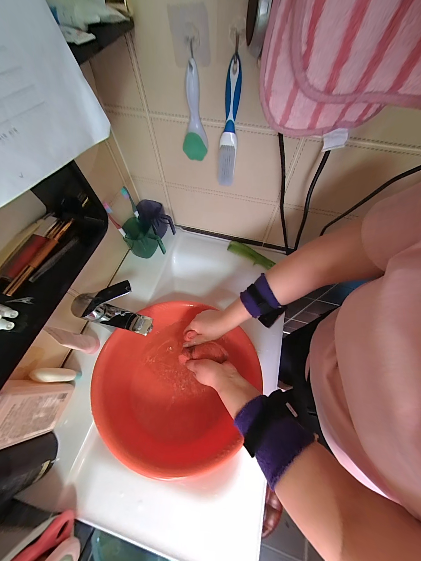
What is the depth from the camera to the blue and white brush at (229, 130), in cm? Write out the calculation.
Opposite edges: (236, 53), (224, 185)
Actual size across the view ≈ 24.1 cm
Size in the image = √((236 - 224)² + (185 - 53)²) = 133 px
Focal length ≈ 190 px
Depth = focal length · actual size / size in the image = 190 · 24.1 / 133 = 34.4 cm
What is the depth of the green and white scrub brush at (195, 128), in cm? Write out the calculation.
Opposite edges: (194, 59), (193, 160)
Actual size across the view ≈ 18.3 cm
Size in the image = √((194 - 193)² + (160 - 59)²) = 101 px
Depth = focal length · actual size / size in the image = 190 · 18.3 / 101 = 34.4 cm
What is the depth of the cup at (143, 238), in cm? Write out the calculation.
Opposite edges: (127, 220), (153, 255)
Actual size across the view ≈ 13.0 cm
Size in the image = √((153 - 127)² + (255 - 220)²) = 44 px
Depth = focal length · actual size / size in the image = 190 · 13.0 / 44 = 56.1 cm
